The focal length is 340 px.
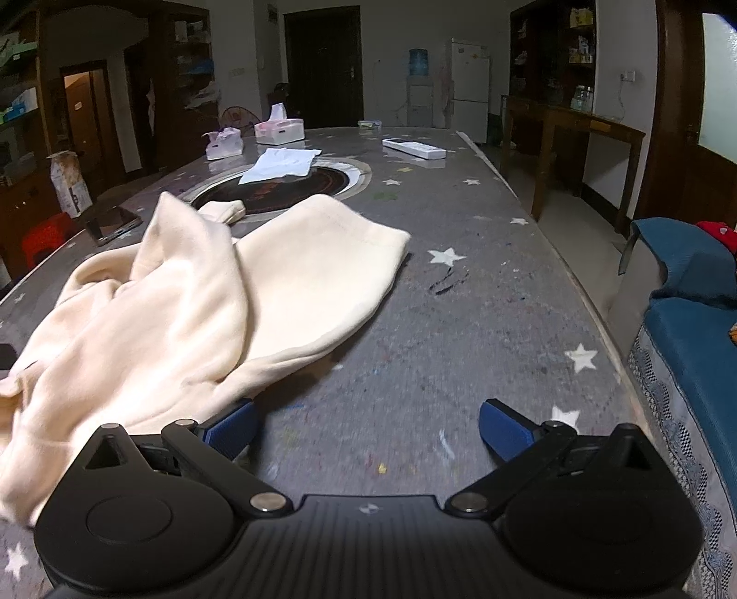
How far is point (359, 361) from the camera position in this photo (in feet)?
0.610

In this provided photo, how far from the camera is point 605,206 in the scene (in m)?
2.077

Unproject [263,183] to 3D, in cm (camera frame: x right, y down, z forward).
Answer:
(-16.5, -21.2, 48.7)

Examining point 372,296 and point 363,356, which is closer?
point 363,356

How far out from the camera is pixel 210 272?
0.187 meters

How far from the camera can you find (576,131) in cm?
224.4

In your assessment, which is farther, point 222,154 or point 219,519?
point 222,154

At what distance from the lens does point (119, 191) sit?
10.873 ft

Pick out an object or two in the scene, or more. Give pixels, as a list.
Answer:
- blue-covered seat (691,300)

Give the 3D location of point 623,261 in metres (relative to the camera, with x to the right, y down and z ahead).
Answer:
(0.860, -0.191, 0.905)

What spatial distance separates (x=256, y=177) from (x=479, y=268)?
1.364ft

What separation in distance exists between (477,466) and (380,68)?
509.8cm

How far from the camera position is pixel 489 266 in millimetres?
261

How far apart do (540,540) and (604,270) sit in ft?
6.583

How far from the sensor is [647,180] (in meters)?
1.523

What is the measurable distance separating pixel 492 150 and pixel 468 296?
4425 mm

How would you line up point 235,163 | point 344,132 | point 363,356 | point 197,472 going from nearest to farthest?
point 197,472, point 363,356, point 235,163, point 344,132

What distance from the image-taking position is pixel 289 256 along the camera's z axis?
0.763 ft
